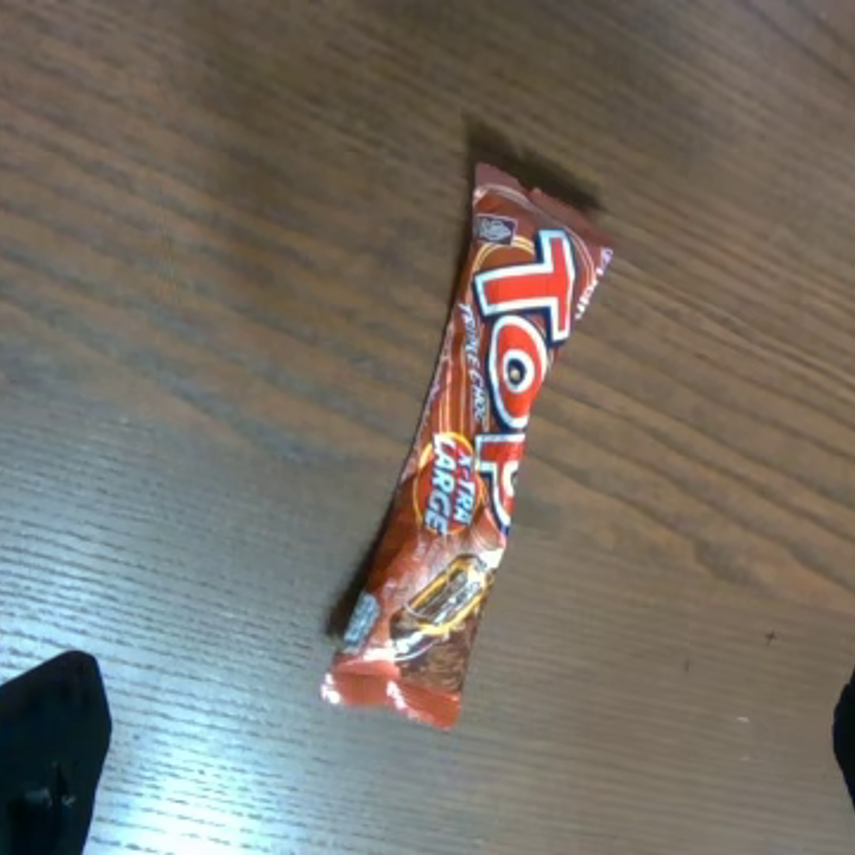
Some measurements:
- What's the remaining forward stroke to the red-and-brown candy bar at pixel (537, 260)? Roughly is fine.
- About 0.15 m
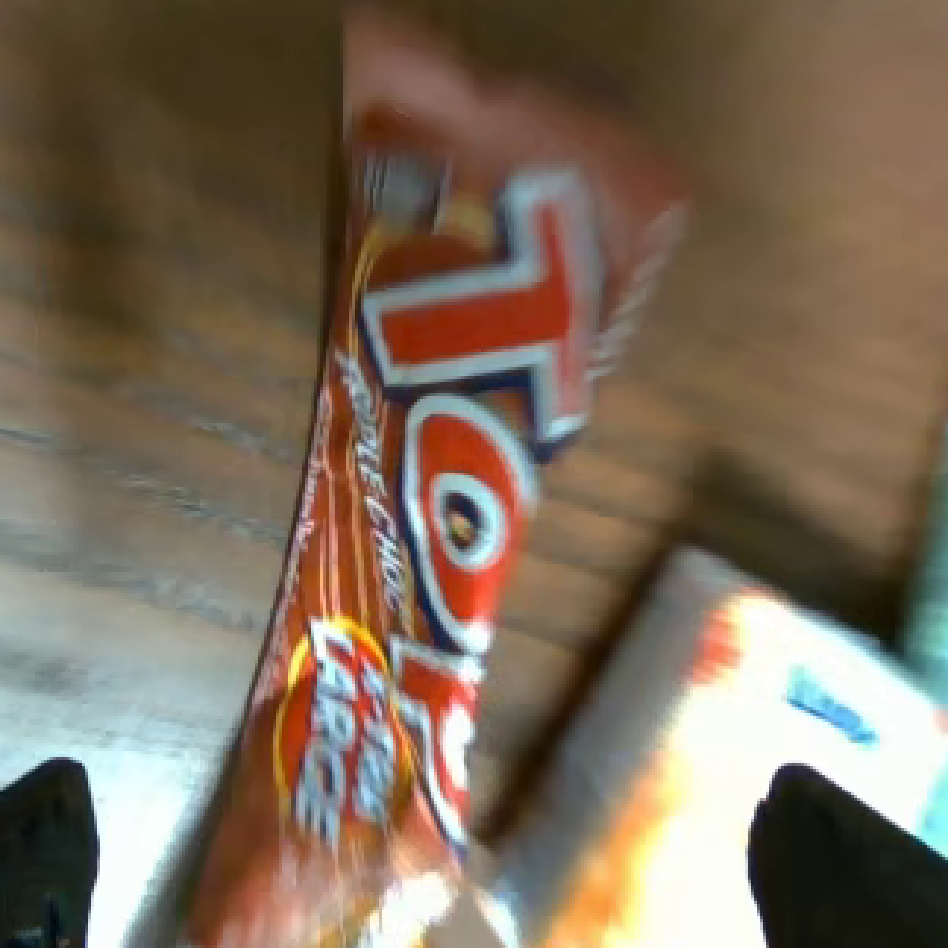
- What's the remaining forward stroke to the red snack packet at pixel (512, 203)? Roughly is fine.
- About 0.05 m
